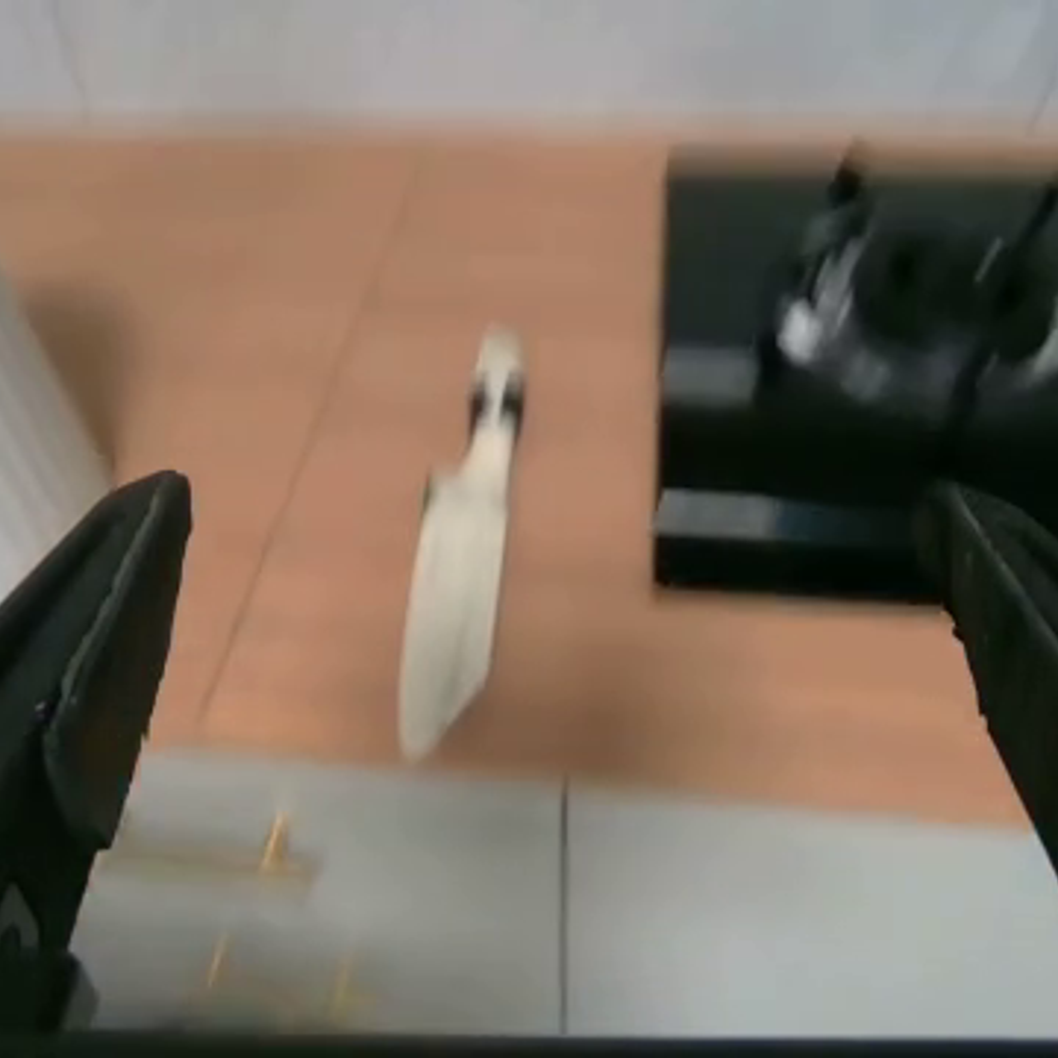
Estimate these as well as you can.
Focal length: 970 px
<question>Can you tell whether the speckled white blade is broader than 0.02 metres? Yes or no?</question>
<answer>Yes.</answer>
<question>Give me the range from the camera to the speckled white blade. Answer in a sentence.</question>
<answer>The picture puts the speckled white blade at a depth of 0.445 metres.</answer>
